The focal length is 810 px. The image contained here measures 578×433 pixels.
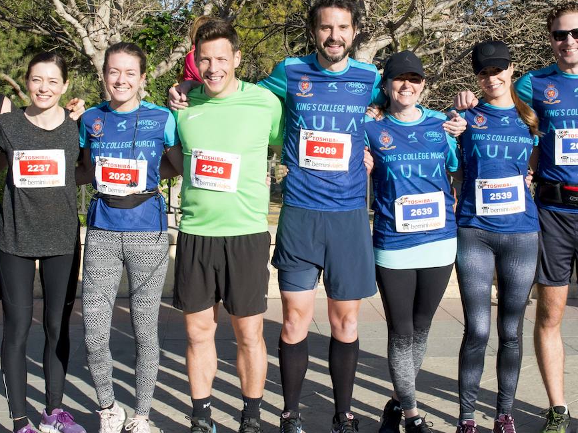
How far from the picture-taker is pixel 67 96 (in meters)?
19.5

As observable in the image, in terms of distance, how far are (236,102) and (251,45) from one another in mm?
9358

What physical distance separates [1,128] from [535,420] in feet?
10.2

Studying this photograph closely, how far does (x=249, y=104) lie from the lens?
376 cm

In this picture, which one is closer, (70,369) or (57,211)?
(57,211)

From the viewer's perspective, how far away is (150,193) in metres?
3.88

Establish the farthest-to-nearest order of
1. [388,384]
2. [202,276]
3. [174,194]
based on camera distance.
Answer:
[174,194], [388,384], [202,276]

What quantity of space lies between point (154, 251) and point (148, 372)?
589mm

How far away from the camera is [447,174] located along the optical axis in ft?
13.0

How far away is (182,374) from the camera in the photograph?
5162 mm

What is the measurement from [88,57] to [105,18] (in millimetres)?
889

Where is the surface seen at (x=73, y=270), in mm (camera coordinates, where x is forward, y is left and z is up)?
(3986, 1066, -268)

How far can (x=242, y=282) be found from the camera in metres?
3.74

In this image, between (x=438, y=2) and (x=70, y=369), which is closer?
(x=70, y=369)

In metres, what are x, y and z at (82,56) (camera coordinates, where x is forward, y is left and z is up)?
(11.19, 2.89, 2.24)

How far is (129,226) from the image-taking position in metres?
3.82

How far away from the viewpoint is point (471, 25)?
910cm

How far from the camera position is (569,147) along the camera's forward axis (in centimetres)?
385

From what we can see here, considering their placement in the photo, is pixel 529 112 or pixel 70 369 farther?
pixel 70 369

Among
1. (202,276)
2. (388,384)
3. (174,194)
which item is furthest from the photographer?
(174,194)

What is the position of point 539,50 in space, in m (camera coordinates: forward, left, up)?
(9.66, -3.01, 2.00)

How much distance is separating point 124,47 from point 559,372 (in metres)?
2.66

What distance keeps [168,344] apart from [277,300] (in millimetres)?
1812
